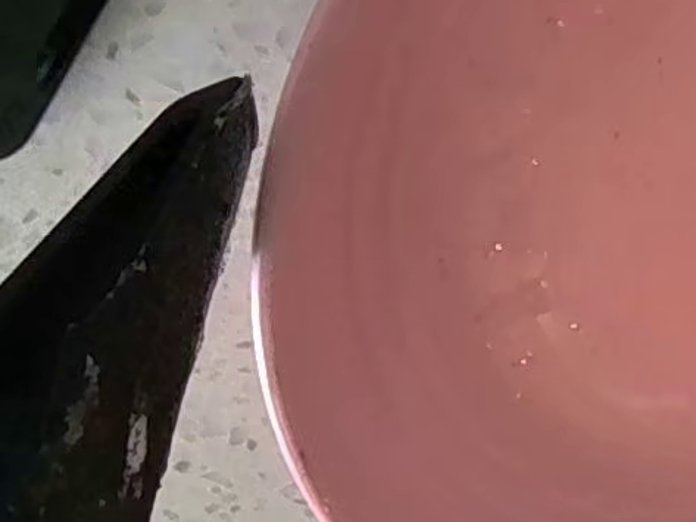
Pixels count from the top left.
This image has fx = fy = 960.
<question>Judging by depth only, is pixel (193, 497) nearer to the viewer than pixel (161, 75)? Return a boolean.</question>
<answer>false</answer>
<question>For this image, determine the depth of pixel (159, 43). Give it in centimetres. Digits only.</question>
<answer>13.2</answer>
<question>Is pixel (386, 169) in front of pixel (425, 402), as seen from the camera? Return a boolean.</question>
<answer>true</answer>
